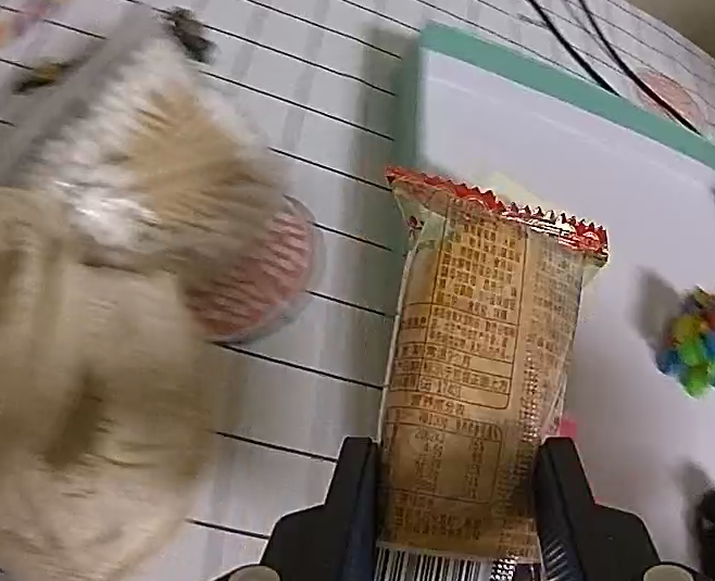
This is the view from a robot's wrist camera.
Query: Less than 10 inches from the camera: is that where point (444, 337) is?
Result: Yes
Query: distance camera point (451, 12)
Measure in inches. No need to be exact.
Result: 14 inches
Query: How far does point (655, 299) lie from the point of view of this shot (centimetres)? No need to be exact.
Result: 30 centimetres
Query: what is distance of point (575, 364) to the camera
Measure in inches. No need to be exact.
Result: 10 inches
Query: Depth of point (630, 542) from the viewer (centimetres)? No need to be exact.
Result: 9 centimetres
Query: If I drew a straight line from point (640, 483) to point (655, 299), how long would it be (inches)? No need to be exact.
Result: 4 inches
